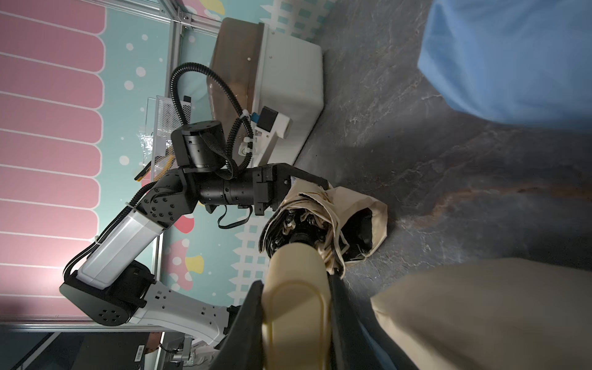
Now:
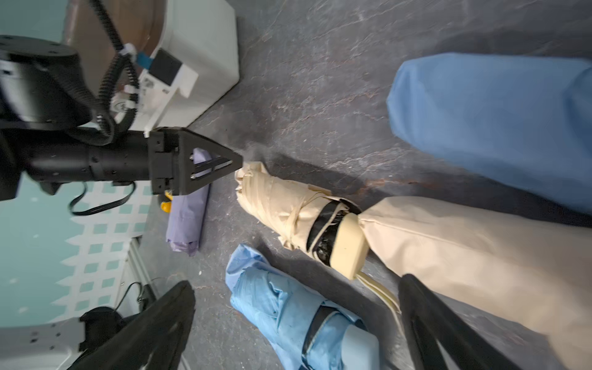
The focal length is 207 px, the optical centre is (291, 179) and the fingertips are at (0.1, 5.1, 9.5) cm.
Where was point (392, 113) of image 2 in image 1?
[438, 81]
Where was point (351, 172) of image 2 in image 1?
[423, 183]
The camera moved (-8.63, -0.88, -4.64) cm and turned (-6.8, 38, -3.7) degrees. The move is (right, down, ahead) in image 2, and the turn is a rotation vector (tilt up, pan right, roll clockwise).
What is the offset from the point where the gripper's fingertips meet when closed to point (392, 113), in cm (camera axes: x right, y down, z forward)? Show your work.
Same point in image 1: (438, 81)
Lens distortion: small
With the camera's turn undone = (438, 81) rotated by (6.8, -38, 3.7) degrees = (290, 76)
Disparity in x = 290 - 392 = -102 px
Pixels from centre = 290 - 291 = -1 px
Depth = (focal length * move right - pixels from centre * move ahead) / disparity = (207 * (-8.63) - (-1) * (-4.64)) / (-102) = (-1786.41 - 4.64) / (-102) = -1791.05 / (-102) = 17.6 cm
Right of the camera ~ 8.6 cm
Down from the camera ~ -5.2 cm
Offset = (right, down, depth) - fingertips = (8.6, -5.2, 17.6) - (0.1, 5.1, 9.5) = (8.5, -10.3, 8.1) cm
Between the fingers? no
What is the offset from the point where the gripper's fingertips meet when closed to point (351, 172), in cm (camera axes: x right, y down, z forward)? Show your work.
Same point in image 1: (423, 183)
Lens distortion: small
With the camera's turn undone = (423, 183) rotated by (6.8, -38, 3.7) degrees = (272, 162)
Disparity in x = 272 - 351 = -79 px
Pixels from centre = 272 - 291 = -19 px
Depth = (focal length * move right - pixels from centre * move ahead) / disparity = (207 * (-8.63) - (-19) * (-4.64)) / (-79) = (-1786.41 - 88.16) / (-79) = -1874.57 / (-79) = 23.7 cm
Right of the camera = (x - centre x) * depth / focal length = (351 - 291) * 23.7 / 207 = 6.9 cm
Down from the camera = (y - centre y) * depth / focal length = (172 - 179) * 23.7 / 207 = -0.8 cm
Offset = (right, down, depth) - fingertips = (6.9, -0.8, 23.7) - (0.1, 5.1, 9.5) = (6.8, -5.9, 14.2) cm
Between the fingers? no
